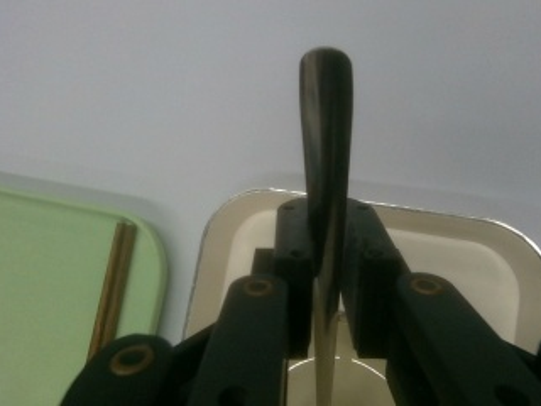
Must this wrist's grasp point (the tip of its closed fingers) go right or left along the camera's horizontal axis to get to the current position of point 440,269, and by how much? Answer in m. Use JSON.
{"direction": "right", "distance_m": 0.063}

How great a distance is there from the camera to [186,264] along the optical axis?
21.1 cm

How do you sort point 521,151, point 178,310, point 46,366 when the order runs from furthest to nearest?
point 46,366, point 178,310, point 521,151

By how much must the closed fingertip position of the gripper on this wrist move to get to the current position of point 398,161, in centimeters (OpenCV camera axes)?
(4.9, -2.7, 6.7)

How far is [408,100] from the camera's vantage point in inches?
7.14

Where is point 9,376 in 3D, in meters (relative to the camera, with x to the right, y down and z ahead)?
(-0.168, 0.112, 0.244)

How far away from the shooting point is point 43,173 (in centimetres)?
25.8

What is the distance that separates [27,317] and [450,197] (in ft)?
0.872

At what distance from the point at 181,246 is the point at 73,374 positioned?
0.352 ft

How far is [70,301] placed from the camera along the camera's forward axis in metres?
0.236

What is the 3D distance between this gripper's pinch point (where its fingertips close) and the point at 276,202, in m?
0.081

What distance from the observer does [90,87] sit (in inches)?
9.98

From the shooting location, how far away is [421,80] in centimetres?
18.1

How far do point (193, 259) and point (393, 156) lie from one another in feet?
0.398

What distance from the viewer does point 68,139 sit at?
0.835ft

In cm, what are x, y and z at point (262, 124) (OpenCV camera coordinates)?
(-0.4, -4.4, 20.7)

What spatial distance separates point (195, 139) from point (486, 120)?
0.510ft

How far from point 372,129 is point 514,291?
0.098 meters

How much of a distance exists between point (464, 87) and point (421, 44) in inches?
1.22

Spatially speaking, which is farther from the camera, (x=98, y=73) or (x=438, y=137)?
(x=98, y=73)

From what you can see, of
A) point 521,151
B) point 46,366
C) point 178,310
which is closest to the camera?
point 521,151

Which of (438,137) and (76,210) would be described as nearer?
(438,137)

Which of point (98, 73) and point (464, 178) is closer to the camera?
point (464, 178)

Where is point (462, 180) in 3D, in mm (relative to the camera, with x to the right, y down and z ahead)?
(90, -11, 168)

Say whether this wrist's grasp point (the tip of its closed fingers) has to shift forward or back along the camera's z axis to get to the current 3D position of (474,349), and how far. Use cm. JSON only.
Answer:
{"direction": "back", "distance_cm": 6.1}

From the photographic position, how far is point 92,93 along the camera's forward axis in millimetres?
252

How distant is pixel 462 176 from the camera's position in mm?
168
